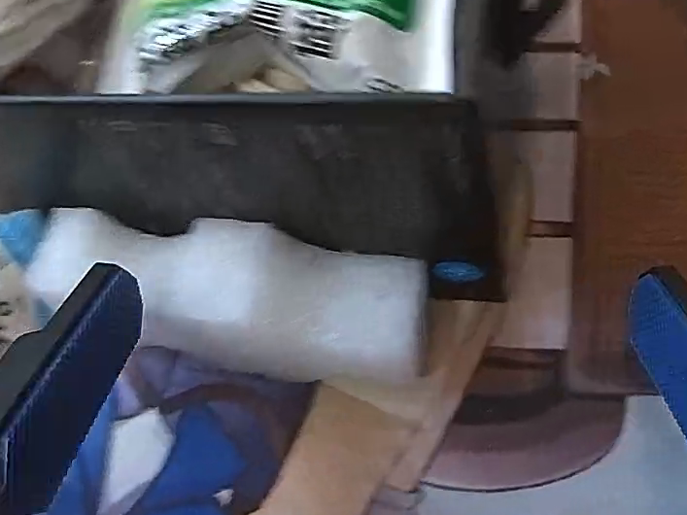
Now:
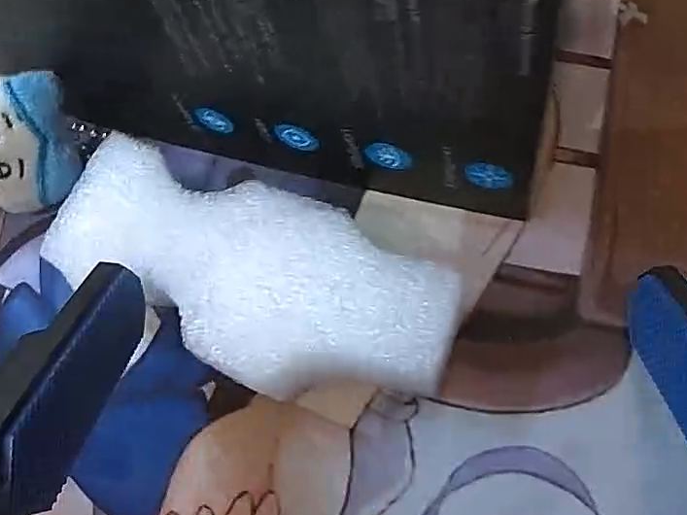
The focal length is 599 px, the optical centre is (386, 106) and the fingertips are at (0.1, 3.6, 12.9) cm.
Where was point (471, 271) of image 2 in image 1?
[457, 360]
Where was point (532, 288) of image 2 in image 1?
[520, 367]
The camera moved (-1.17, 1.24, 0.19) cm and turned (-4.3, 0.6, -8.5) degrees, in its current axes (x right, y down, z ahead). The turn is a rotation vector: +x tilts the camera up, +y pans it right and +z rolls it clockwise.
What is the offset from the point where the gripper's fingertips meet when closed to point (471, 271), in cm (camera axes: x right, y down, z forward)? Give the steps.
In image 1: (457, 360)
Lens distortion: large, but it has little effect on this depth
Corrected for the turn = (457, 360) rotated by (4.3, -0.6, 8.5) degrees = (415, 315)
Shift in x = 415 - 471 = -56 px
Pixels from centre = 415 - 386 = 29 px
Depth = (focal length · move right - pixels from centre · move ahead) / shift = (599 · (-1.17) - 29 · 0.19) / (-56) = (-700.83 - 5.51) / (-56) = -706.34 / (-56) = 12.6 cm
Right of the camera ≈ 1.9 cm
Down from the camera ≈ 3.6 cm
Offset = (right, down, depth) - fingertips = (1.9, 3.6, 12.6) - (0.1, 3.6, 12.9) = (1.8, 0.0, -0.3) cm
Is that point where the fingertips would close? yes
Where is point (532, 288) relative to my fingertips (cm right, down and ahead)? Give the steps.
In image 1: (520, 367)
Lens distortion: large, but it has little effect on this depth
Corrected for the turn = (520, 367) rotated by (4.3, -0.6, 8.5) degrees = (474, 331)
Shift in x = 474 - 532 = -58 px
Pixels from centre = 474 - 386 = 88 px
Depth = (focal length · move right - pixels from centre · move ahead) / shift = (599 · (-1.17) - 88 · 0.19) / (-58) = (-700.83 - 16.72) / (-58) = -717.55 / (-58) = 12.4 cm
Right of the camera ≈ 3.2 cm
Down from the camera ≈ 4.0 cm
Offset = (right, down, depth) - fingertips = (3.2, 4.0, 12.4) - (0.1, 3.6, 12.9) = (3.1, 0.4, -0.5) cm
Is that point where the fingertips would close? maybe
